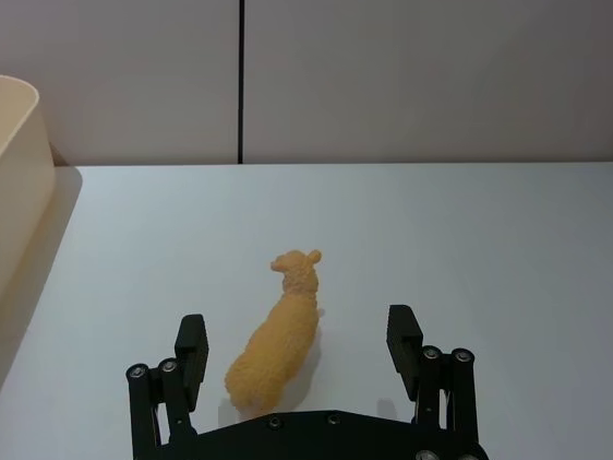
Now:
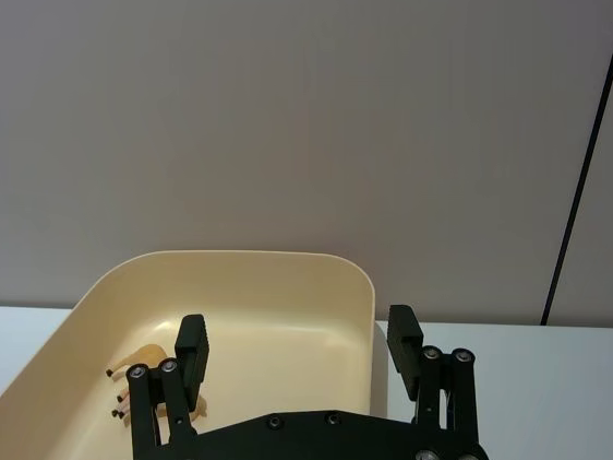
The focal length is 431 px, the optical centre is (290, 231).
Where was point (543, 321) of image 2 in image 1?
[240, 159]
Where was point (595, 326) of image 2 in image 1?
[282, 160]
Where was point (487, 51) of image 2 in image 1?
out of view
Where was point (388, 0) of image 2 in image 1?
out of view
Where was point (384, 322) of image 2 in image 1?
[89, 164]
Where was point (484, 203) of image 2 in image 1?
[161, 18]
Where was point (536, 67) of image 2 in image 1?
out of view
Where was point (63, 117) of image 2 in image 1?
out of view
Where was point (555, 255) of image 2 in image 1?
[236, 82]
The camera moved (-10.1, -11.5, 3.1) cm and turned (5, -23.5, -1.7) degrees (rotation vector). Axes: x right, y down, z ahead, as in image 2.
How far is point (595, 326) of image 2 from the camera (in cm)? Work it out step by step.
Same point in image 1: (282, 160)
Lens distortion: small
Corrected for the turn = (282, 160) rotated by (-5, 23.5, 1.7) degrees = (469, 197)
Parallax in y = 197 − 326 = -129 px
Pixels from centre = 197 − 231 = -34 px
Depth = (focal length × move down − pixels from centre × move ahead) ÷ parallax = (431 × (-11.5) − (-34) × 3.1) ÷ (-129) = (-4956.5 − (-105.4)) ÷ (-129) = -4851.1 ÷ (-129) = 37.6 cm
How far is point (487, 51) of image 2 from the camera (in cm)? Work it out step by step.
Same point in image 1: out of view, so can't triangulate
Depth ≈ 26.2 cm
